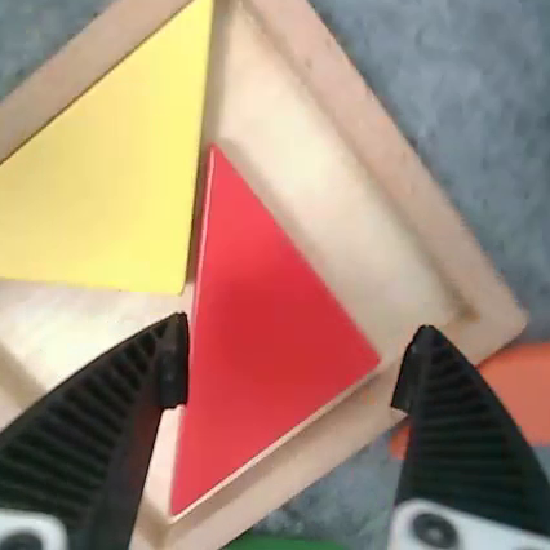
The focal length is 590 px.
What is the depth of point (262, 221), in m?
0.145
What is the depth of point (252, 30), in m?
0.140
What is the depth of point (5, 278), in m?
0.150
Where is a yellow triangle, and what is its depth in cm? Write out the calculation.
Position in the image: (83, 202)
Edge pixels: (46, 126), (183, 286)
Apparent size = √((183 − 46)² + (286 − 126)²) = 211 px
Physical size ≈ 4.9 cm
Distance from the camera = focal length × physical size / apparent size = 590 × 4.9 / 211 = 13.7 cm
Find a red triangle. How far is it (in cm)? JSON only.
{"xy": [264, 332], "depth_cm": 15.3}
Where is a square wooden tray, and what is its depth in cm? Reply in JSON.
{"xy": [341, 98], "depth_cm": 14.2}
